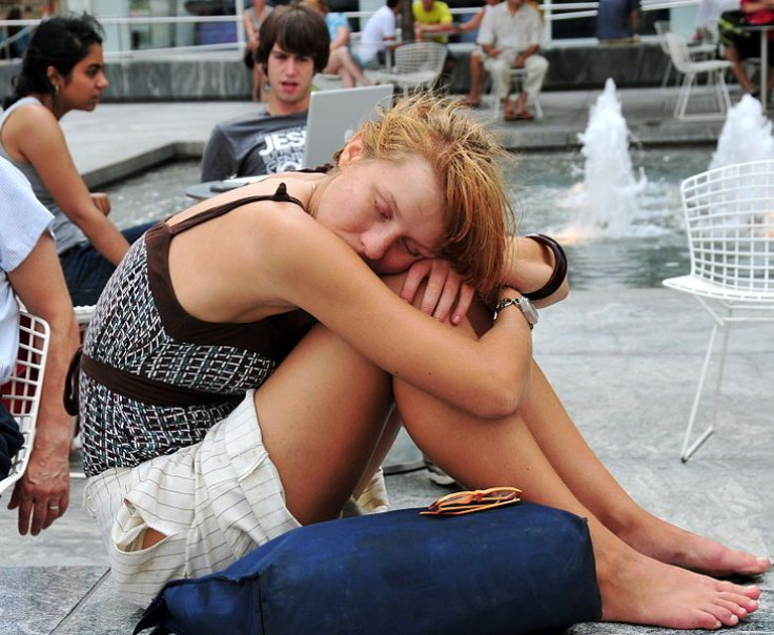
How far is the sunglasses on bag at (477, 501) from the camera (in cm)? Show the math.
Edges: (421, 511), (521, 494)
Physical span ≈ 18.0 cm
Span in pixels = sqrt((521 - 421)^2 + (511 - 494)^2) = 101 px
Focal length ≈ 1300 px
Depth = focal length * physical span / span in pixels = 1300 * 18.0 / 101 = 231.7 cm
